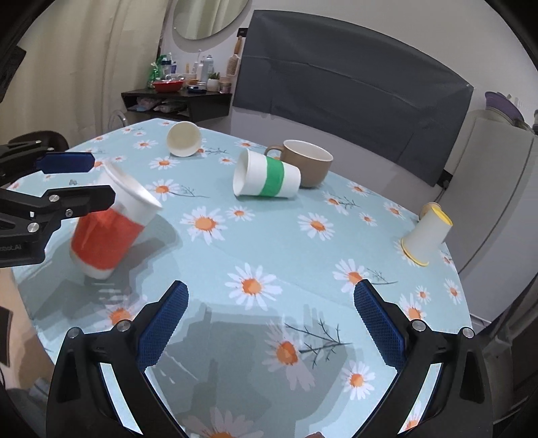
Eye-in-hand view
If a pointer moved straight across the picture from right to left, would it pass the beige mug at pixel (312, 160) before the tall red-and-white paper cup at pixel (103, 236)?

Yes.

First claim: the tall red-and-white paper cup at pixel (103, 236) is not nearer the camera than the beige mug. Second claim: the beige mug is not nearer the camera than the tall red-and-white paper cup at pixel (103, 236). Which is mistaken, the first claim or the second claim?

The first claim.

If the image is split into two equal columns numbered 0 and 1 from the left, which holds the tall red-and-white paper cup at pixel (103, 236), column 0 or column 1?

Column 0.

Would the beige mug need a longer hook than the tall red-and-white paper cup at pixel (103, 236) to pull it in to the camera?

Yes.

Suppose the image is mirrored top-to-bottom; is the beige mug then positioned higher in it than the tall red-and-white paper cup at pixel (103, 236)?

No.

